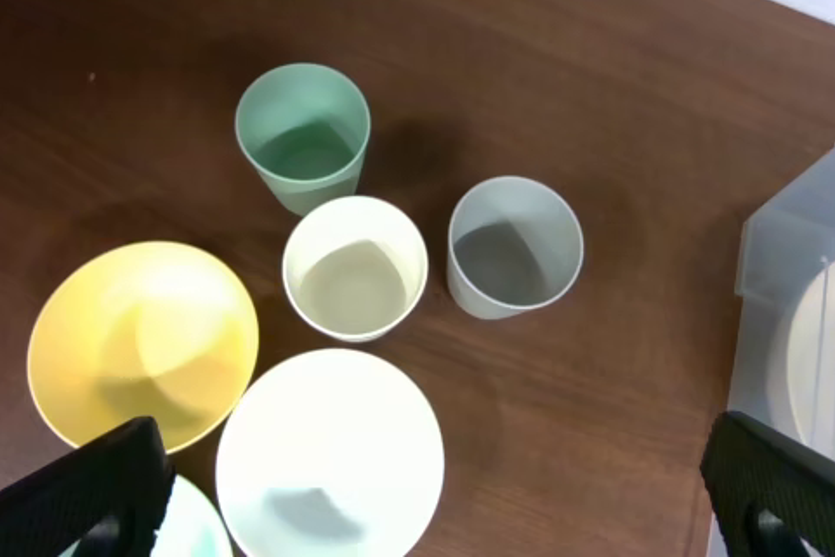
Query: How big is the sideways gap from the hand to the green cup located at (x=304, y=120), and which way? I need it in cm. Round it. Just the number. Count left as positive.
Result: +9
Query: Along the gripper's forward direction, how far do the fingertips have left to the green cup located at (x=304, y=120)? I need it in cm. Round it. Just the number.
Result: 30
